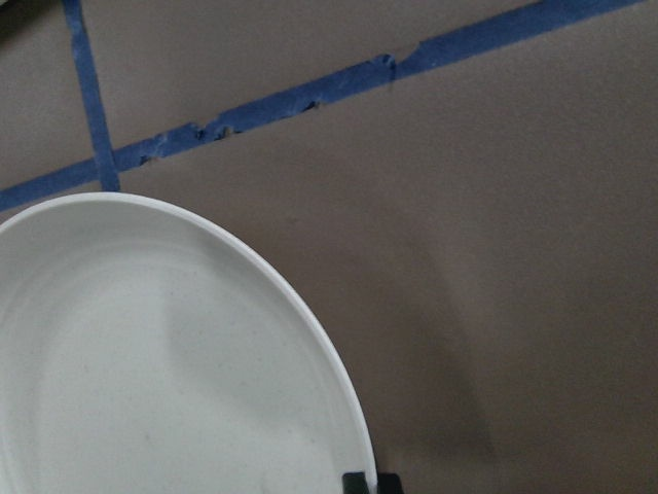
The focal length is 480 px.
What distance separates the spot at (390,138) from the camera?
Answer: That's 16.1 centimetres.
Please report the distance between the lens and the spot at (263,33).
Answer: 17.3 centimetres from the camera.
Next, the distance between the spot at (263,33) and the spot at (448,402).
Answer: Roughly 14.6 centimetres.
